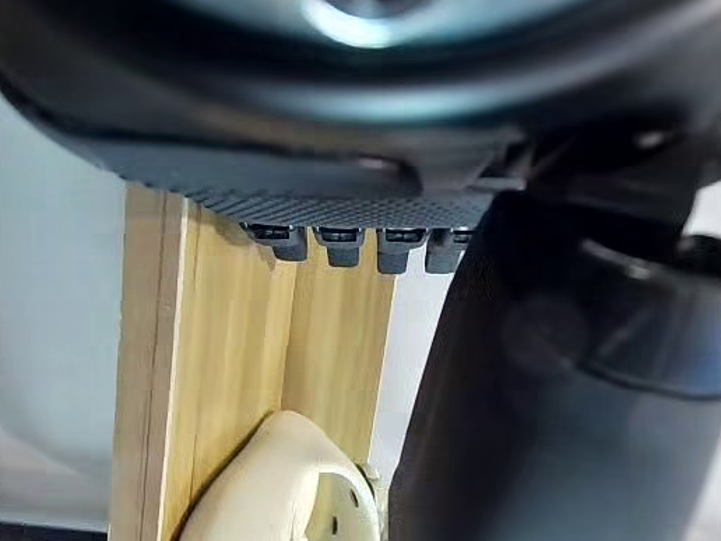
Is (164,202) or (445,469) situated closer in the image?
(445,469)

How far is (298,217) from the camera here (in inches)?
3.39

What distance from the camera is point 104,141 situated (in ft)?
0.190

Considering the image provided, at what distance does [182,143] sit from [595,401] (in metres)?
0.061

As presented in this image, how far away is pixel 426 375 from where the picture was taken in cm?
6.9

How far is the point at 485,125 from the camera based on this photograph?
0.165 feet

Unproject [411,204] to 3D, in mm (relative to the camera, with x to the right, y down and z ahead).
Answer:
(9, -11, 73)

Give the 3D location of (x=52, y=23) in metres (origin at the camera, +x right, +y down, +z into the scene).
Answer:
(-0.032, -0.026, 0.046)

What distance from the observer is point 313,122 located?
53mm

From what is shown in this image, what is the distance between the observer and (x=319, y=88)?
0.166 ft

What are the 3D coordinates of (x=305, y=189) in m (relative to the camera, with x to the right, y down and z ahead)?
(-0.009, -0.013, 0.069)

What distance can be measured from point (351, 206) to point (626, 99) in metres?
0.044

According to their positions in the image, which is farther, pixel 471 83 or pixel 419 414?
pixel 419 414

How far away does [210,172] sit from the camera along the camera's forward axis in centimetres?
6.4

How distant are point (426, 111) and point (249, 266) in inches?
4.16

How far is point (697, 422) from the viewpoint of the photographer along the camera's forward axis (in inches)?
1.86

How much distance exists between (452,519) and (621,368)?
0.034 m

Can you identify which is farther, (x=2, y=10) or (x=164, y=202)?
(x=164, y=202)

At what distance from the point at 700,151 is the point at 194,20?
58 mm

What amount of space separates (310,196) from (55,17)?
3.8cm

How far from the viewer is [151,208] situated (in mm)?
88
